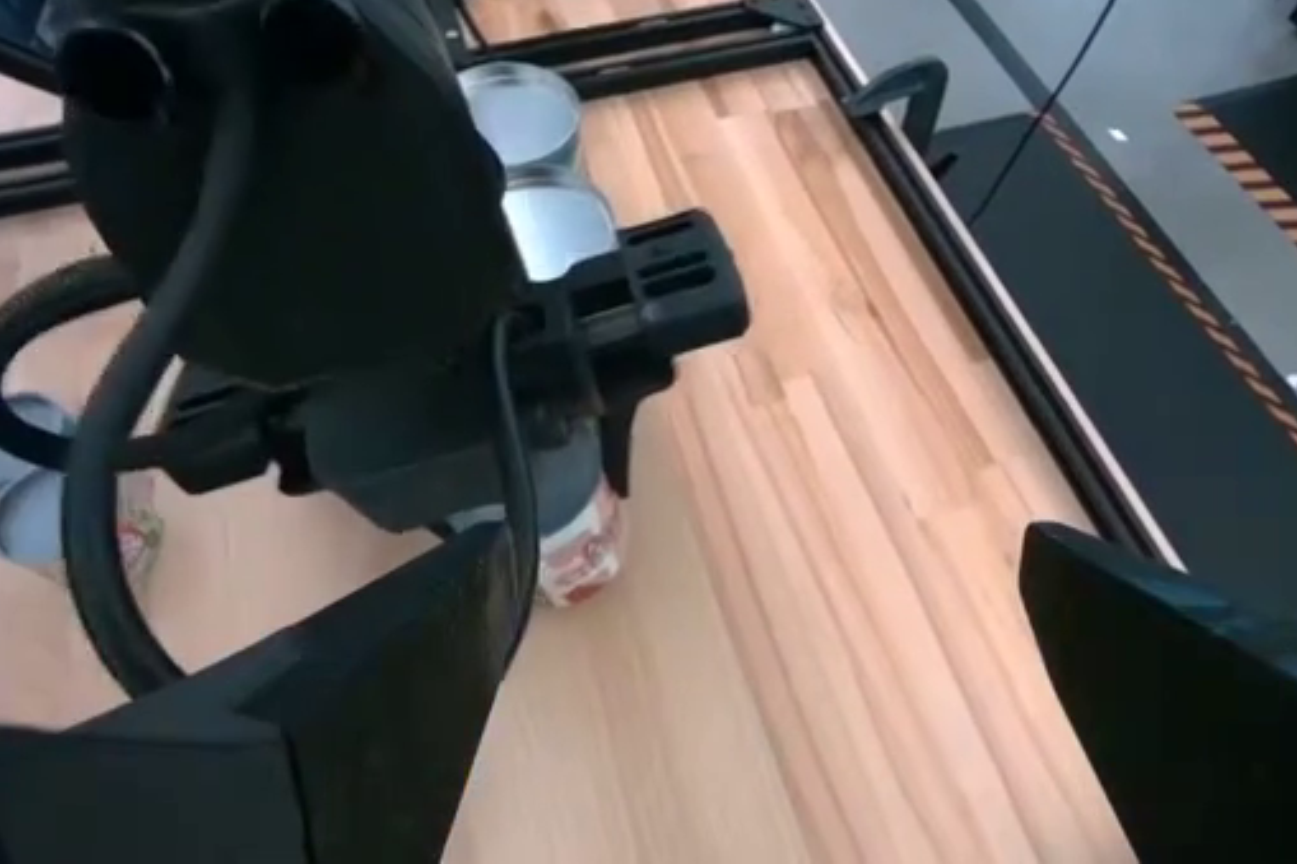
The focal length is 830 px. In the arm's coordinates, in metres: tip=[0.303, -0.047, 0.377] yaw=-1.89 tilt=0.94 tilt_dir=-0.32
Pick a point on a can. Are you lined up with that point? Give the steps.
Can: pixel (518, 95)
Going straight down, the gripper lands at: (721, 811)
Gap right in the image ≈ -0.094 m
Gap up in the image ≈ 0.279 m
Image right, in the arm's axes = (cos(yaw), sin(yaw)) = (cos(-1.89), sin(-1.89)) = (-0.314, -0.949)
Image up, in the arm's axes = (-sin(yaw), cos(yaw)) = (0.949, -0.314)
Move = gap right · image right + gap up · image up = -0.094 · (-0.314, -0.949) + 0.279 · (0.949, -0.314) = (0.294, 0.002) m
New position = tip + move = (0.303, -0.047) + (0.294, 0.002) = (0.597, -0.045) m
Length of the move = √(0.294² + 0.002²) = 0.294 m
Lined up (within 0.02 m)? 0.294 ≥ 0.02, so no
